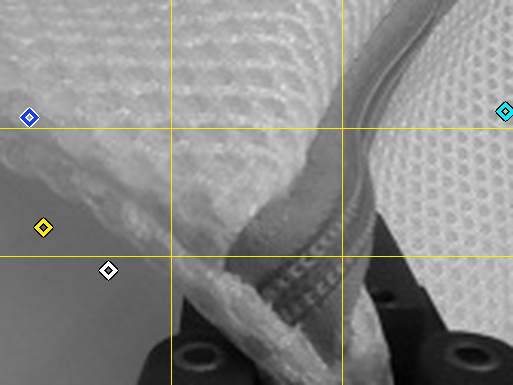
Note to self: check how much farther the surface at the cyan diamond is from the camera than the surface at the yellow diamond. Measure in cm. 4.2cm
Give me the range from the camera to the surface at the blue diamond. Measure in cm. 7.6cm
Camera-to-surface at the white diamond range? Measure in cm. 11.5cm
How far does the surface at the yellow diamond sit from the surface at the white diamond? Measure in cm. 1.3cm
